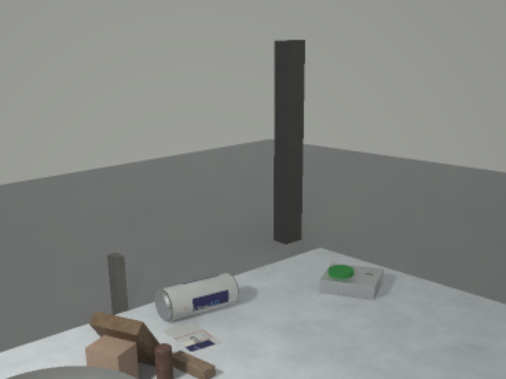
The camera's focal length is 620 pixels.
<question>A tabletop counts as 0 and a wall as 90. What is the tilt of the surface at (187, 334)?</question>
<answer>0 deg</answer>
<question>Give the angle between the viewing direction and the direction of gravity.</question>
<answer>77 deg</answer>
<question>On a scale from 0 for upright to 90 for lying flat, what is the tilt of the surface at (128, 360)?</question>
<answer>1 deg</answer>
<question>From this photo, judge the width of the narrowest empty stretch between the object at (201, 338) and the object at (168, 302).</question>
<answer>14 mm</answer>
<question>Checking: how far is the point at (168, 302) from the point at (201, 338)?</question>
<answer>80 mm</answer>
